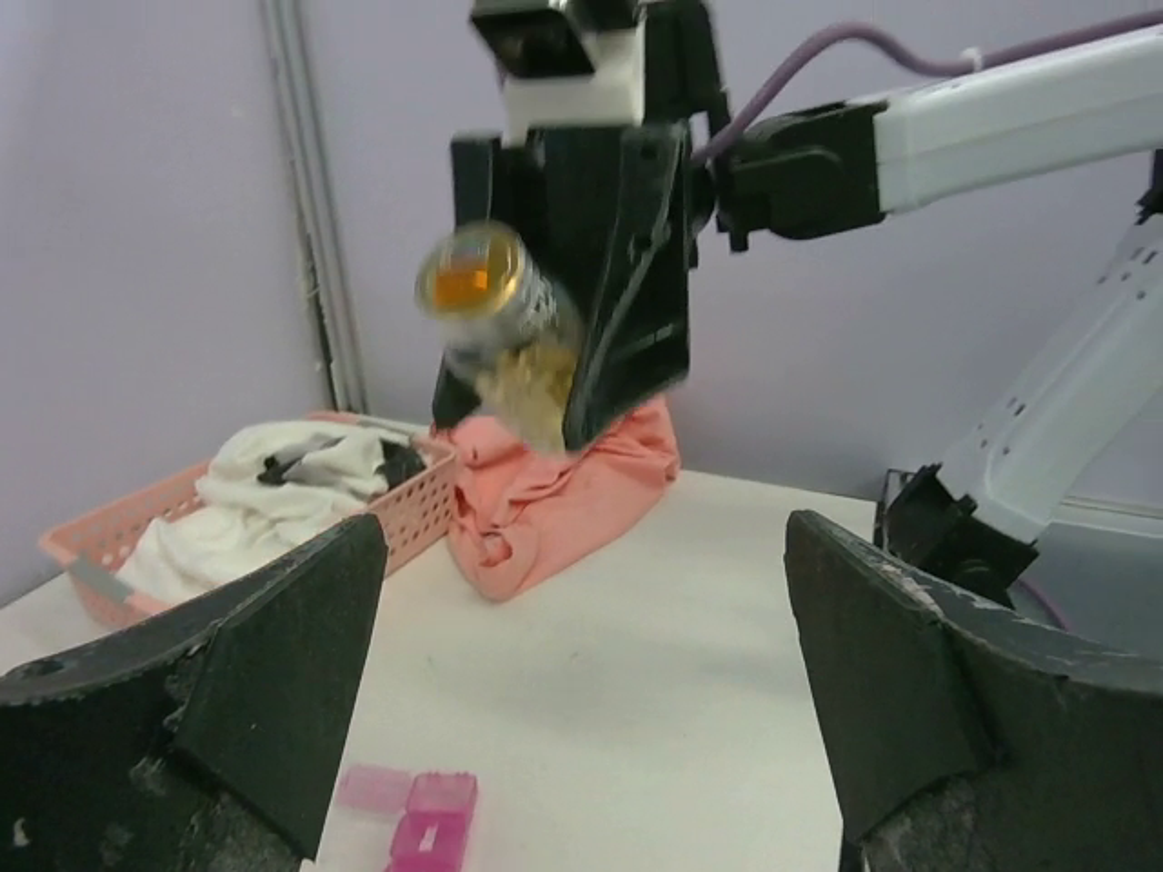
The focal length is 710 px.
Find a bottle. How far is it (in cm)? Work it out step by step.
Pixel: (511, 322)
Endpoints: (434, 246), (567, 398)
Apparent span = √((567 − 434)² + (398 − 246)²) = 202 px
Real span ≈ 6.8 cm
Distance from the camera = focal length × real span / apparent span = 710 × 6.8 / 202 = 23.9 cm
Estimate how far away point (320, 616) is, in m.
0.113
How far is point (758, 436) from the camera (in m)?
0.835
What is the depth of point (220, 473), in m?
0.648
